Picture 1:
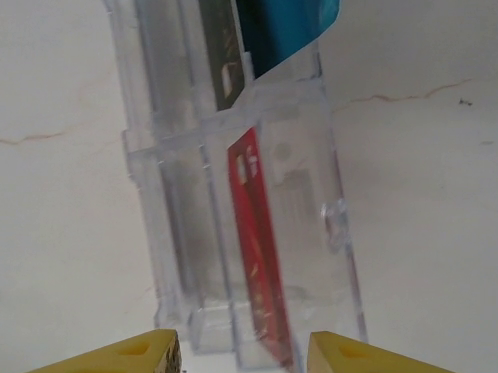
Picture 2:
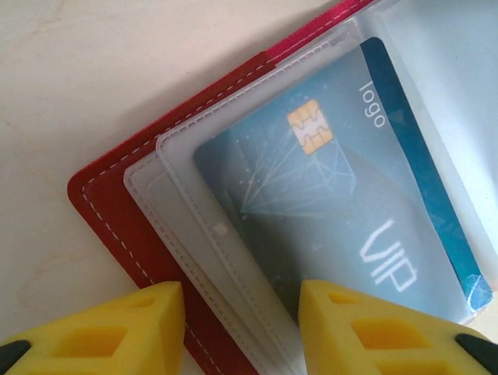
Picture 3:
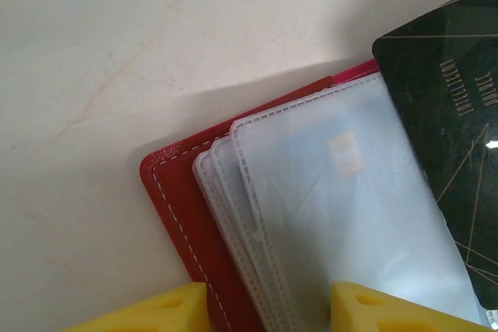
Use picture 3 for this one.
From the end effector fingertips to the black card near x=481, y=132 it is 2.8 inches.
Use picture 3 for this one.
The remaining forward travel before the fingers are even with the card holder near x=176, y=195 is 0.4 inches.
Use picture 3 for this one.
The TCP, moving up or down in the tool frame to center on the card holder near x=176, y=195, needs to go 1.0 inches up.
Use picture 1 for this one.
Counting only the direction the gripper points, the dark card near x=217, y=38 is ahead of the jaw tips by 4.0 inches.
